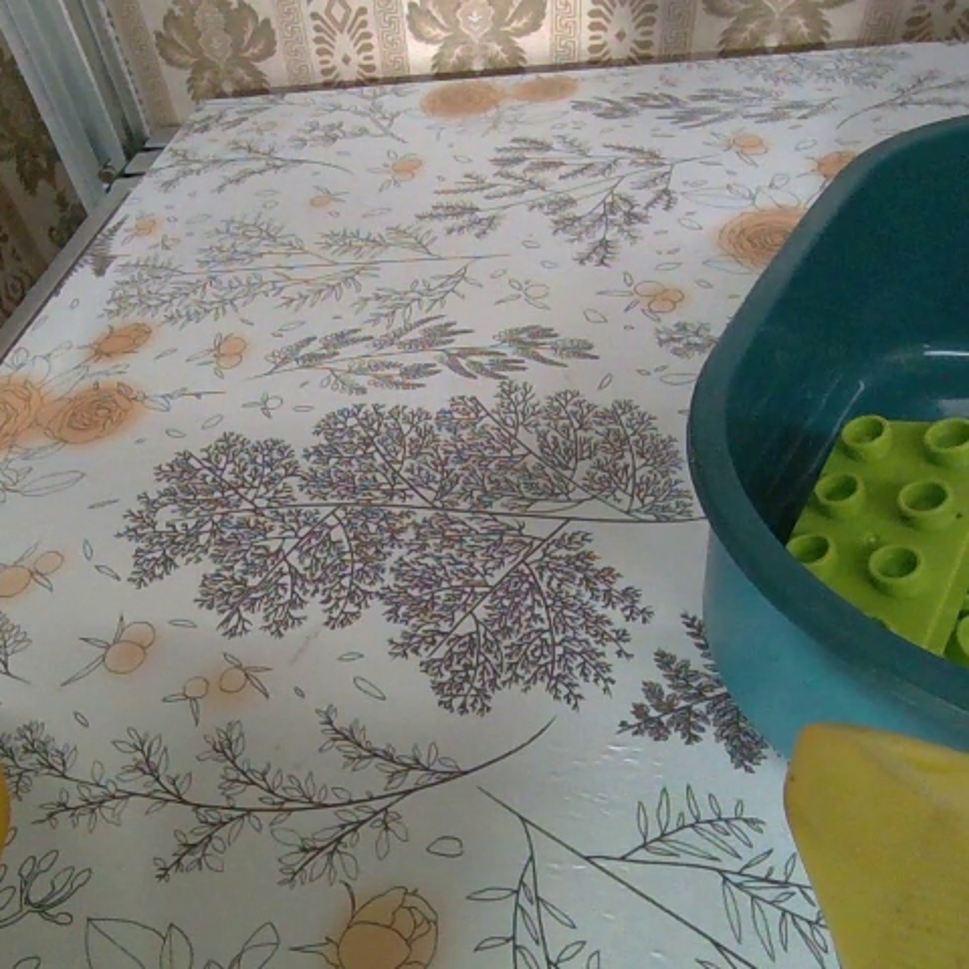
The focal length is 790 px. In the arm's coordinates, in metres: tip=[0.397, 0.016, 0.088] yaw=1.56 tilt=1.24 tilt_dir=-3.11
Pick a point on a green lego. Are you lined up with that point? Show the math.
Green lego: at (893, 523)
Spot straight below the gripper: (447, 941)
Gap right in the image: about 0.097 m
Gap up in the image: about 0.063 m
Image right, in the arm's axes = (cos(yaw), sin(yaw)) = (cos(1.56), sin(1.56)) = (0.011, 1.000)
Image up, in the arm's axes = (-sin(yaw), cos(yaw)) = (-1.000, 0.011)
Move = gap right * image right + gap up * image up = 0.097 * (0.011, 1.000) + 0.063 * (-1.000, 0.011) = (-0.062, 0.098) m
Target = tip + move = (0.397, 0.016) + (-0.062, 0.098) = (0.335, 0.114) m
Distance to move = sqrt((-0.062)^2 + 0.098^2) = 0.116 m
Lined up (within 0.02 m)? 0.116 >= 0.02, so no
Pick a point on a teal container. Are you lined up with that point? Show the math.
Teal container: at (885, 307)
Spot straight below the gripper: (447, 941)
Gap right in the image: about 0.125 m
Gap up in the image: about 0.130 m
Image right, in the arm's axes = (cos(yaw), sin(yaw)) = (cos(1.56), sin(1.56)) = (0.011, 1.000)
Image up, in the arm's axes = (-sin(yaw), cos(yaw)) = (-1.000, 0.011)
Move = gap right * image right + gap up * image up = 0.125 * (0.011, 1.000) + 0.130 * (-1.000, 0.011) = (-0.129, 0.126) m
Target = tip + move = (0.397, 0.016) + (-0.129, 0.126) = (0.268, 0.142) m
Distance to move = sqrt((-0.129)^2 + 0.126^2) = 0.180 m
Lined up (within 0.02 m)? 0.180 >= 0.02, so no
